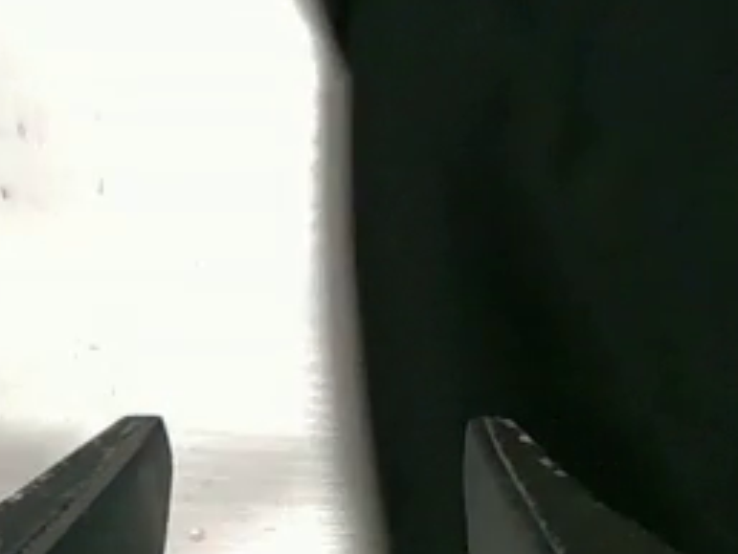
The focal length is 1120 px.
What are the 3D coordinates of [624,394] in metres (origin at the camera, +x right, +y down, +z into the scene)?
(0.046, 0.022, 0.204)

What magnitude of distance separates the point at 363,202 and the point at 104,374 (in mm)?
52

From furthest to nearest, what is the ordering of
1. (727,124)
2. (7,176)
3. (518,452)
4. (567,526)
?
(727,124) > (7,176) > (518,452) > (567,526)

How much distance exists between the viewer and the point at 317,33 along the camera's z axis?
0.189m

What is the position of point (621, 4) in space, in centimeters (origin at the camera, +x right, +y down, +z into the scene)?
(4.5, -4.8, 20.2)

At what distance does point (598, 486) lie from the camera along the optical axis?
203mm

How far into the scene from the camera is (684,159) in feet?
0.679

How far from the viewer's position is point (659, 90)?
0.205 meters

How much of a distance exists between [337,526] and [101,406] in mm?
45

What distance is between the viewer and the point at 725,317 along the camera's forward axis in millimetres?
210

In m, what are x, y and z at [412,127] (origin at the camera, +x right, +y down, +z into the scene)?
(0.007, -0.025, 0.191)

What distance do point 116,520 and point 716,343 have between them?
0.420 feet

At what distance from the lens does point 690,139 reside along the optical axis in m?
0.207

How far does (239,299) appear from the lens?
186 mm

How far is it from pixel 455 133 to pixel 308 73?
0.089ft

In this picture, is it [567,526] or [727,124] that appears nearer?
[567,526]

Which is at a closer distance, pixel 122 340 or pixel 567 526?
pixel 567 526

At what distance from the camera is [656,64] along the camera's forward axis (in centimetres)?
20.4

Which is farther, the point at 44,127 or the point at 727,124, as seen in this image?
the point at 727,124

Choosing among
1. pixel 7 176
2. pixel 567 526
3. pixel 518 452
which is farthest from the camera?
pixel 7 176

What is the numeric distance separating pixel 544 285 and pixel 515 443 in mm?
73

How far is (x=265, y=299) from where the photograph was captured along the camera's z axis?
18.7 centimetres

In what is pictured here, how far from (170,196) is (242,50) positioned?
27 millimetres
